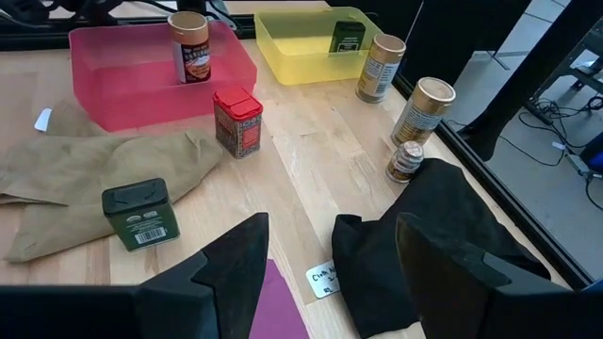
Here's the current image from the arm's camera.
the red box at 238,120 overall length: 10.1 cm
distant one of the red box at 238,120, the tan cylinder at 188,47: The tan cylinder
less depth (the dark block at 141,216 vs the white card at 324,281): The dark block
